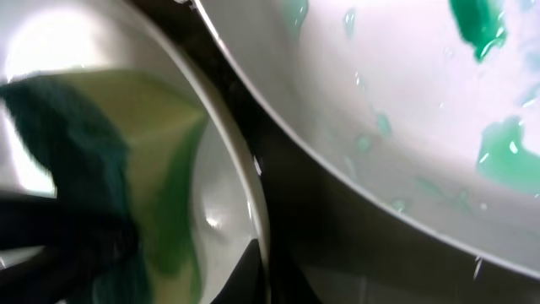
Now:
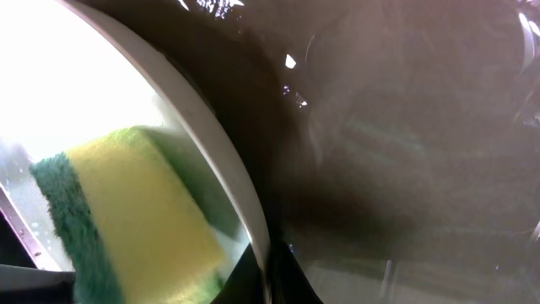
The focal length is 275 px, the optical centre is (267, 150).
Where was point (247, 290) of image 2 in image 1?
on the gripper
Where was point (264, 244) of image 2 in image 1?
on the gripper
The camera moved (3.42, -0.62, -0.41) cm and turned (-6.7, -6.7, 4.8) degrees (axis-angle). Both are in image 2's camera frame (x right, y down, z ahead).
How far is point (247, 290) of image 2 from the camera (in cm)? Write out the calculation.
Same point in image 1: it moves with the camera, so can't triangulate
Estimated depth ≈ 6.0 cm
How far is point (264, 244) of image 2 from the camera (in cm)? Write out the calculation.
Same point in image 1: it moves with the camera, so can't triangulate
Estimated depth ≈ 8.1 cm
